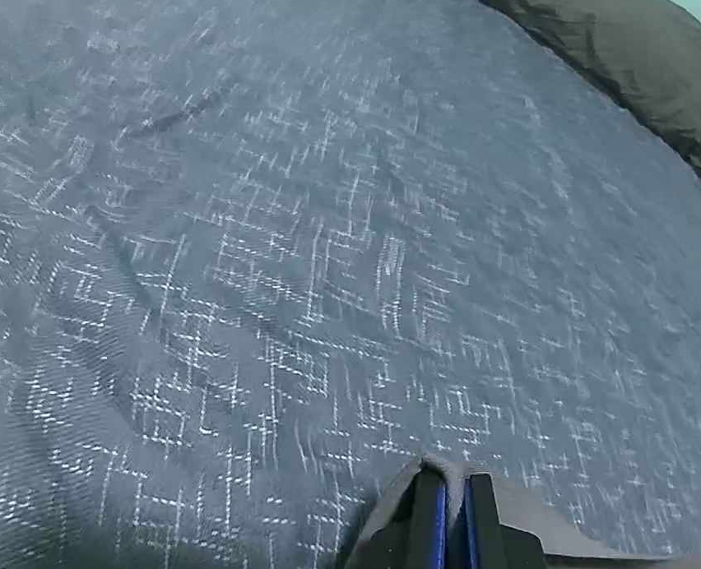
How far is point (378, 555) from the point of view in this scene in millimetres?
86

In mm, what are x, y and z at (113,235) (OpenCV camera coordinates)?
(-79, -18, 156)

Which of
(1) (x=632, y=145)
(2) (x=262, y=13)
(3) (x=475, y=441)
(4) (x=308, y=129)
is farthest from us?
(1) (x=632, y=145)

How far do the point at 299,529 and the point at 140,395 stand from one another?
5.7cm

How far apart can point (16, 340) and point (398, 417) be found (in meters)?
0.124

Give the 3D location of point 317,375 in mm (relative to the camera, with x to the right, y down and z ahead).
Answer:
(-11, 29, 161)

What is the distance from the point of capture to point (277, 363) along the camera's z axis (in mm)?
157

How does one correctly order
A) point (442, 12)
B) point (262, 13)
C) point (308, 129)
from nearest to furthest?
point (308, 129) < point (262, 13) < point (442, 12)

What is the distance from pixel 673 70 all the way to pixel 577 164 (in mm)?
490

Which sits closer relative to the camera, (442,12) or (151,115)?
(151,115)

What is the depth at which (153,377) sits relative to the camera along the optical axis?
13.4 cm

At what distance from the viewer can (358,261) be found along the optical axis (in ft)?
0.665

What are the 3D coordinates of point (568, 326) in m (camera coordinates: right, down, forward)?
(0.115, 0.021, 0.251)

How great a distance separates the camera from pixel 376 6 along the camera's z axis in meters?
0.410

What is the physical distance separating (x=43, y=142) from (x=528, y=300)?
233mm

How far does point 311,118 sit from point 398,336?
126mm

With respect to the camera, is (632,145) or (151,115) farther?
(632,145)

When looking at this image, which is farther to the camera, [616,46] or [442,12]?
[616,46]

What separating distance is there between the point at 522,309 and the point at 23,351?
21.3 centimetres

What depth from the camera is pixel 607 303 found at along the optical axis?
29.3 cm

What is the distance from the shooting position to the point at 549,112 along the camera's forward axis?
1.578ft

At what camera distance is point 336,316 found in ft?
0.591

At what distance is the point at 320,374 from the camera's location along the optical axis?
0.532 ft
